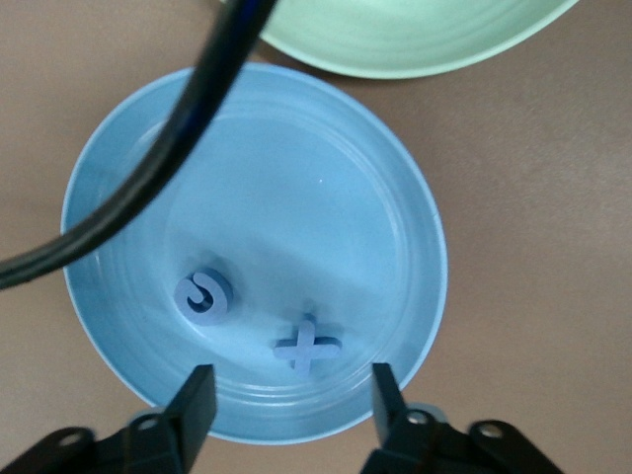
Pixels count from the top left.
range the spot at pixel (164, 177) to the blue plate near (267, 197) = 6 centimetres
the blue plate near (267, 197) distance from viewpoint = 21 centimetres
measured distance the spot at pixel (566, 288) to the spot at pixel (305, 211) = 14 centimetres
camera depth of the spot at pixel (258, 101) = 19 centimetres
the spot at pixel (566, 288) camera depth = 20 centimetres
